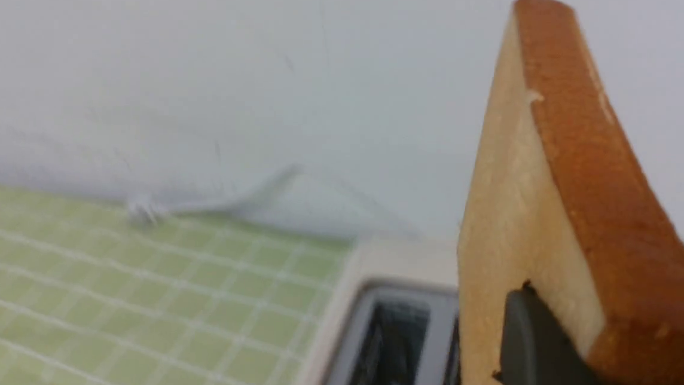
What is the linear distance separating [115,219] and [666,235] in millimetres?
668

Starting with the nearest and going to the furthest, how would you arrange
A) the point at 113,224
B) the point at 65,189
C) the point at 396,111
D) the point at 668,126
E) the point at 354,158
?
the point at 668,126 < the point at 396,111 < the point at 354,158 < the point at 113,224 < the point at 65,189

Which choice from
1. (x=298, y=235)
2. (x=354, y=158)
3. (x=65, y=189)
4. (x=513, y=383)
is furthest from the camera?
(x=65, y=189)

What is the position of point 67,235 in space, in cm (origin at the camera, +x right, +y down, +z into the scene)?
(-32.7, 5.2, 65.5)

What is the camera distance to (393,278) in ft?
0.957

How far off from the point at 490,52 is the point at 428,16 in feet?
0.180

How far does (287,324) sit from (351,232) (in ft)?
0.446

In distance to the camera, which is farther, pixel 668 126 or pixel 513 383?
pixel 668 126

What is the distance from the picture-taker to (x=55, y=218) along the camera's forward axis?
68.8 centimetres

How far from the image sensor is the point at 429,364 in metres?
0.254

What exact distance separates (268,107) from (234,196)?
14.1cm

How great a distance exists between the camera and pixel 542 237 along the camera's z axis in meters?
0.111

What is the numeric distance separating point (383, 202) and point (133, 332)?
27.0 centimetres

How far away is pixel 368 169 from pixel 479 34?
173 mm

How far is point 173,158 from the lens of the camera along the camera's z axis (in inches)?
25.33

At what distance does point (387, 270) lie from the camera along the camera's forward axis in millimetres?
297

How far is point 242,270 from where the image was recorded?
56.3cm

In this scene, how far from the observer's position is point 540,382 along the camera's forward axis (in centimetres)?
8.1

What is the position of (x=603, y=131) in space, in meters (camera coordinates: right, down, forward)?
(0.055, -0.013, 0.114)

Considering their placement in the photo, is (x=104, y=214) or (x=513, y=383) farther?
(x=104, y=214)

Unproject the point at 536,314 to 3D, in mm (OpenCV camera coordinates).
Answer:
(34, 22, 96)

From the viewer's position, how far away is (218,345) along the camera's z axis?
1.604 feet

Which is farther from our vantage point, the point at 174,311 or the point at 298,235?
the point at 298,235
